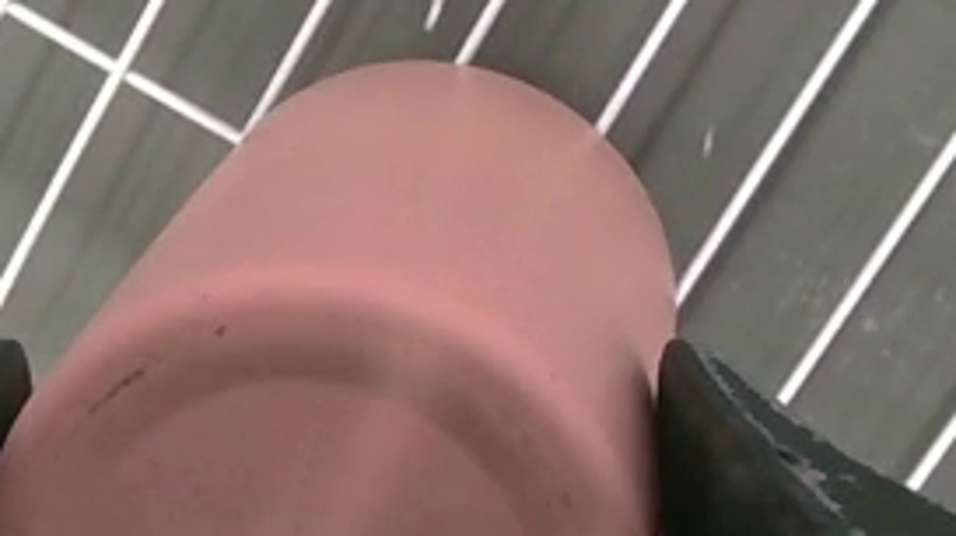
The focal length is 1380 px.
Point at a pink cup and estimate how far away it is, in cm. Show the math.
Position in the image: (323, 506)
Endpoints: (0, 465), (653, 511)
Size in the image = √((653 − 0)² + (511 − 465)²) = 655 px
Physical size ≈ 5.6 cm
Depth = focal length × physical size / size in the image = 1380 × 5.6 / 655 = 11.8 cm
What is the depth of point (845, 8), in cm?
27.2
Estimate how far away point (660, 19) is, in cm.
27.8
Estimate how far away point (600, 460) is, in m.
0.113
